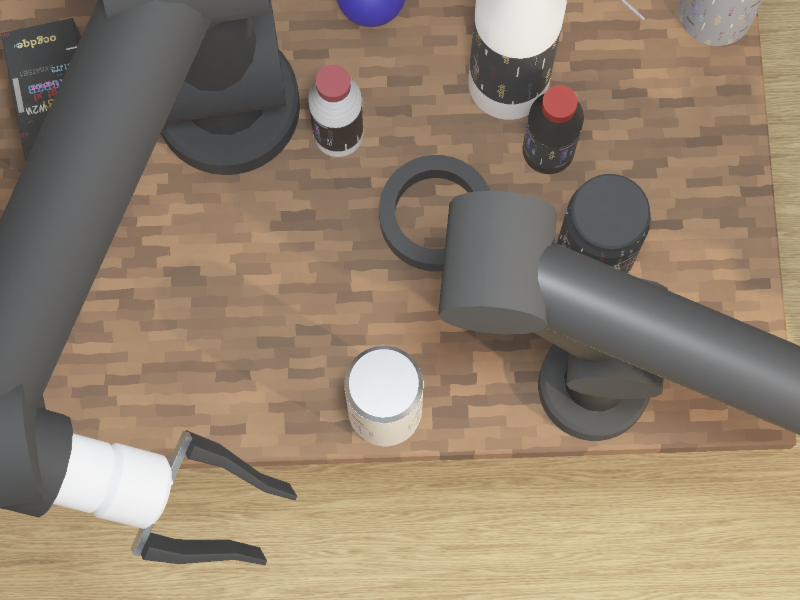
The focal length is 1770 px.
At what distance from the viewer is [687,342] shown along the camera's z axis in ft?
3.972

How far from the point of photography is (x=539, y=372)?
160.0 centimetres

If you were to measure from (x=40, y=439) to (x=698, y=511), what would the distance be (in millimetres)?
1119

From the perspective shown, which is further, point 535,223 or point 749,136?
point 749,136

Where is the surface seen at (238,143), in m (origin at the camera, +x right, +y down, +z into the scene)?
(-0.148, -0.143, 1.618)

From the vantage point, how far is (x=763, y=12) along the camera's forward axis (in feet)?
7.746

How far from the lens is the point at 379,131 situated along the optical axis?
1658 millimetres

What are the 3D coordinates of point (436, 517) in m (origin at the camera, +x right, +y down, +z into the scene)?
(0.045, 0.270, 2.191)

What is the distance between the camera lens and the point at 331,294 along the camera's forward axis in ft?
5.309

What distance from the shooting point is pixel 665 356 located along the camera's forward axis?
1.215 m

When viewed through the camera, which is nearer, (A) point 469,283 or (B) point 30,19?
(A) point 469,283

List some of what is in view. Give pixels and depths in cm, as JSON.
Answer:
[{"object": "jar", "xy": [607, 221], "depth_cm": 148.9}, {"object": "can", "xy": [384, 395], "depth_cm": 147.0}]

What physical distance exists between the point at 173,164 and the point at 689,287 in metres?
0.491

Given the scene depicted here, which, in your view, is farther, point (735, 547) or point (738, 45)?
point (735, 547)

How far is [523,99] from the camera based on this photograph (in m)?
1.614

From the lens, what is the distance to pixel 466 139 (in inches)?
65.19

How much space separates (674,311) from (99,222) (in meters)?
0.408

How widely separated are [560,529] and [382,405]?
77.6 centimetres
